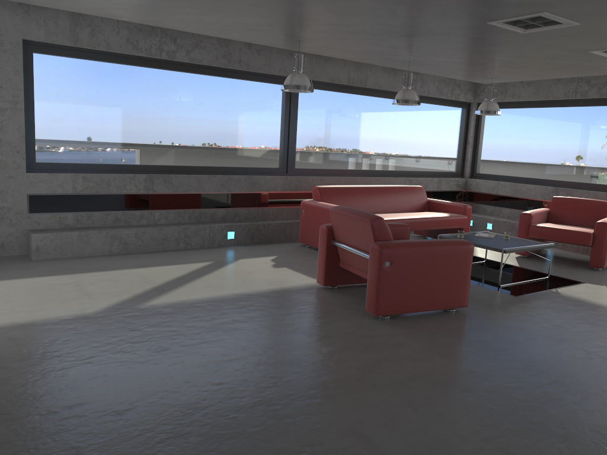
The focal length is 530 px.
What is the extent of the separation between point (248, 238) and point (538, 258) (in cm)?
424

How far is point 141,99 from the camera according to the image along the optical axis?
6852mm

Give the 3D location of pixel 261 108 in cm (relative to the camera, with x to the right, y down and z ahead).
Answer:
(-63, -178, 786)

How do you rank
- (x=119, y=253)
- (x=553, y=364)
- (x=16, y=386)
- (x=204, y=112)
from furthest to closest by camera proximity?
(x=204, y=112) > (x=119, y=253) > (x=553, y=364) > (x=16, y=386)

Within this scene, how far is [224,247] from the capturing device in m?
7.28

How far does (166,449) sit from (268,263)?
4.02 meters

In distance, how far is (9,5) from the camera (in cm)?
574

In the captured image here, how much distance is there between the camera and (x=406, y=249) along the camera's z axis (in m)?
4.51

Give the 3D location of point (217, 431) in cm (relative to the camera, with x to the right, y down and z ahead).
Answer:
(-44, 104, 268)

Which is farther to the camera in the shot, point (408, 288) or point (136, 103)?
point (136, 103)

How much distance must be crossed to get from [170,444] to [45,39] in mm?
5226

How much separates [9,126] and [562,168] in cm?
845

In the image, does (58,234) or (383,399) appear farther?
(58,234)

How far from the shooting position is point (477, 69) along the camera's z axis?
7.42 m

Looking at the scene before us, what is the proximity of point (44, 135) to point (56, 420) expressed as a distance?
4520 mm

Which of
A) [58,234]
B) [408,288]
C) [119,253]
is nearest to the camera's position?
[408,288]

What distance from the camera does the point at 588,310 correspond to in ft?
17.0

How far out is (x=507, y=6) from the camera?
13.8 ft

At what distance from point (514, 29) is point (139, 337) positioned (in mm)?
4301

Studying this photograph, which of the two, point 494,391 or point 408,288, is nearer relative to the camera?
point 494,391

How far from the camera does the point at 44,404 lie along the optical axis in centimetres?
284

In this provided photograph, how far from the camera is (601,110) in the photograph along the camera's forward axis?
8.56 meters

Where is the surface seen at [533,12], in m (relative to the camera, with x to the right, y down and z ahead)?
(1.89, -1.77, 4.32)
